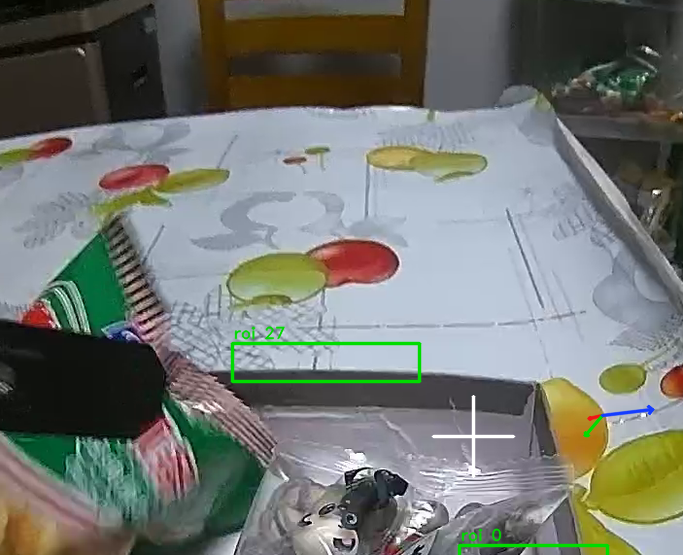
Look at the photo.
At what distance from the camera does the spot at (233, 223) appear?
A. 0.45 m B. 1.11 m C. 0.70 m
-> A
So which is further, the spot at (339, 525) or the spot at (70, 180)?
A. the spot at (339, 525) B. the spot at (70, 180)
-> B
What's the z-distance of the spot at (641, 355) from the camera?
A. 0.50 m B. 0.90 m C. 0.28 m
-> C
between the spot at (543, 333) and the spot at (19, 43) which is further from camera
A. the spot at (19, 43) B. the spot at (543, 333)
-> A
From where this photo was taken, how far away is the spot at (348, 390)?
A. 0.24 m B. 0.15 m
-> A
